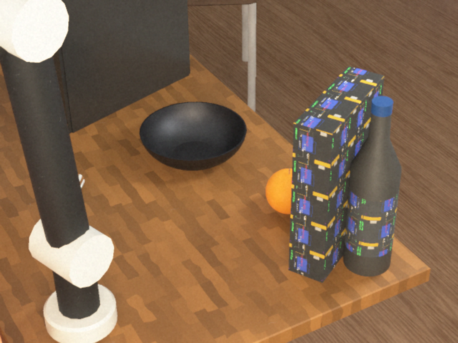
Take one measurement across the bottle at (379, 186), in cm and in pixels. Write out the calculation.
Physical size ~ 7.3 cm
Edge pixels: (349, 184), (398, 188)
Size in the image = sqrt((398 - 349)**2 + (188 - 184)**2) = 49 px
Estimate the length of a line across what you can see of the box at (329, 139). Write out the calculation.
Physical size ~ 33.3 cm
Edge pixels: (297, 273), (348, 66)
Size in the image = sqrt((348 - 297)**2 + (273 - 66)**2) = 213 px
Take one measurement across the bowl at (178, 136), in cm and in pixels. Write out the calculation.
Physical size ~ 19.5 cm
Edge pixels: (139, 136), (245, 136)
Size in the image = 245 - 139 = 106 px
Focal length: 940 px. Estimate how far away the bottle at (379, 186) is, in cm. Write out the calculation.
Depth = focal length * physical size / size in the image = 940 * 7.3 / 49 = 140.0 cm
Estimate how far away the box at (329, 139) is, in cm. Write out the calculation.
Depth = focal length * physical size / size in the image = 940 * 33.3 / 213 = 147.0 cm
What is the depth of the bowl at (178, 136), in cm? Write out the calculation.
Depth = focal length * physical size / size in the image = 940 * 19.5 / 106 = 172.9 cm
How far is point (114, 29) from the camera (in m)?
1.788
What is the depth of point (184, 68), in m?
1.980
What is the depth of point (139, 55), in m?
1.868
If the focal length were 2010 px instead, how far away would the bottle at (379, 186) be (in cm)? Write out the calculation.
Depth = focal length * physical size / size in the image = 2010 * 7.3 / 49 = 299.4 cm
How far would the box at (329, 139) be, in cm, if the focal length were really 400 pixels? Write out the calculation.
Depth = focal length * physical size / size in the image = 400 * 33.3 / 213 = 62.5 cm
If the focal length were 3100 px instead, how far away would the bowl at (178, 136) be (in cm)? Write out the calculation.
Depth = focal length * physical size / size in the image = 3100 * 19.5 / 106 = 570.3 cm
